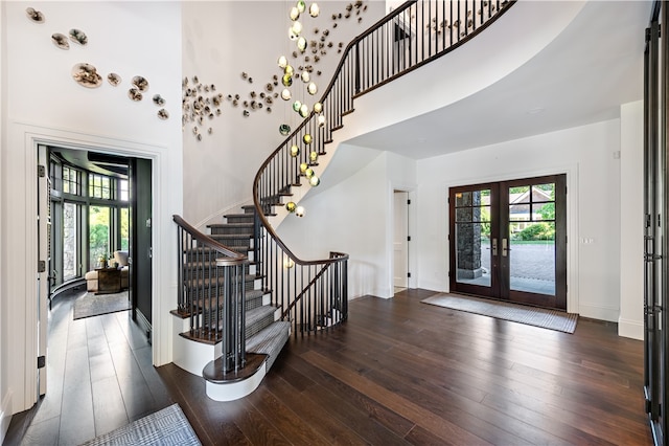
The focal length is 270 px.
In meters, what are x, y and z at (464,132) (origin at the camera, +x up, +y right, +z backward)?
(1.39, 2.00, -4.17)

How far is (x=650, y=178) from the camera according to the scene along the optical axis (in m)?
1.80

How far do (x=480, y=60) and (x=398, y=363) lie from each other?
10.6 feet

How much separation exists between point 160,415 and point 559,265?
17.7ft

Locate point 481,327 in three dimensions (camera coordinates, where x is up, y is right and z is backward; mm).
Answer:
(-1393, 1967, -3635)

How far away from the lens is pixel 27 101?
7.02ft

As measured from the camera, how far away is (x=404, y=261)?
602 centimetres

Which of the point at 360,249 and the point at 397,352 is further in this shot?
the point at 360,249

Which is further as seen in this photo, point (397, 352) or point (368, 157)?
point (368, 157)

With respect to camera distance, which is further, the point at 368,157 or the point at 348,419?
the point at 368,157

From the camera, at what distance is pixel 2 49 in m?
1.97

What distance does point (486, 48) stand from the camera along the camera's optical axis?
280 centimetres

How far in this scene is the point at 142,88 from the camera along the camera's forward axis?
2645mm

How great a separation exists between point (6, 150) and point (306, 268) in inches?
186

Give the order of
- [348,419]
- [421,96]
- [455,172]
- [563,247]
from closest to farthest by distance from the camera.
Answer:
[348,419]
[421,96]
[563,247]
[455,172]

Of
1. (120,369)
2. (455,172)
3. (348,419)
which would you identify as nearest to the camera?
(348,419)

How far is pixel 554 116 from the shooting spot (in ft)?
12.0

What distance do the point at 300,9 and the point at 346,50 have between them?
7.26ft

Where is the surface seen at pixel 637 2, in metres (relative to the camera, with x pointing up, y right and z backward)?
(1.44, 1.98, -1.77)

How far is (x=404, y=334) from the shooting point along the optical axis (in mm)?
3418

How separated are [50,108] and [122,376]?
244cm

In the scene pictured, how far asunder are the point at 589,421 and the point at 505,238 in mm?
3351

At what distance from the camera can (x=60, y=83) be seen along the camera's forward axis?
7.45ft
